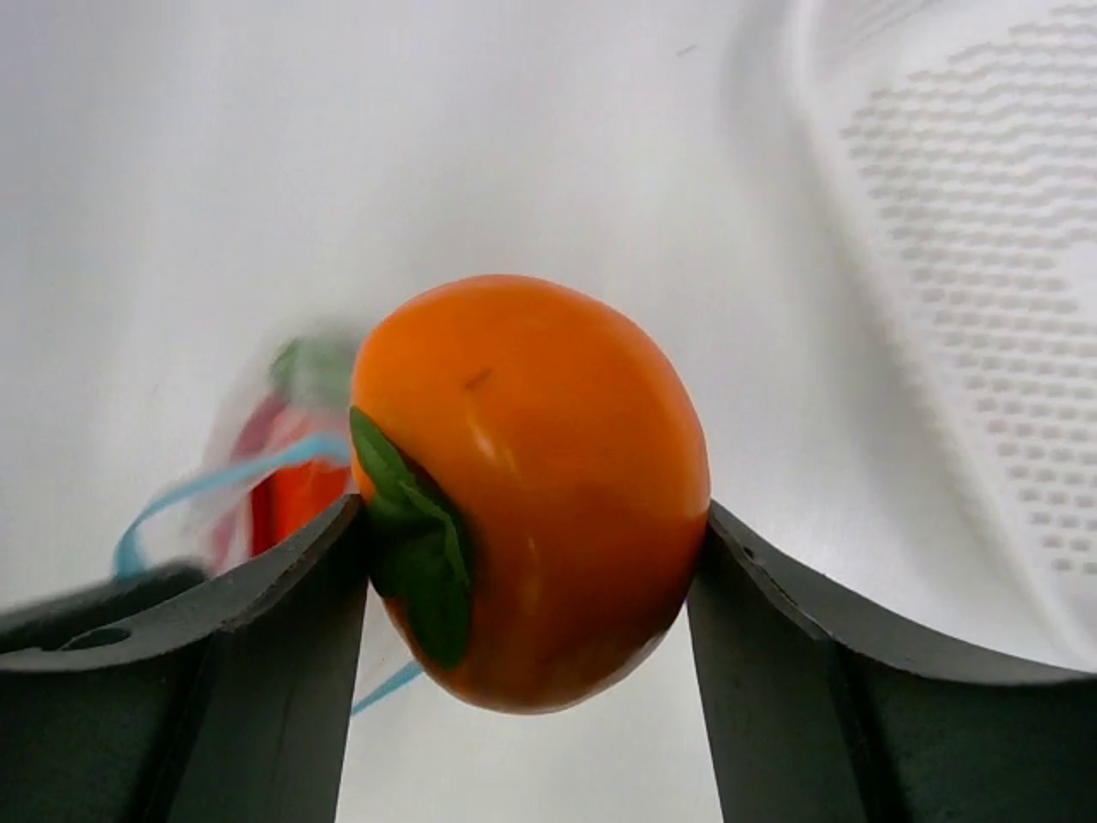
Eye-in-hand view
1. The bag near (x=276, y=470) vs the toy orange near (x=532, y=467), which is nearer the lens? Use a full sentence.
Of the bag near (x=276, y=470) and the toy orange near (x=532, y=467), the camera is closer to the toy orange.
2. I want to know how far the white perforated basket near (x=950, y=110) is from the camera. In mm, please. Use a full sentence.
The camera sees the white perforated basket near (x=950, y=110) at a depth of 338 mm.
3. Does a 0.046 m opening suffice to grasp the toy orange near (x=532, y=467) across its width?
no
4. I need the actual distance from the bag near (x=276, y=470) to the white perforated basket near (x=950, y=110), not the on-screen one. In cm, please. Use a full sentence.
The bag near (x=276, y=470) and the white perforated basket near (x=950, y=110) sit about 41 cm from each other.
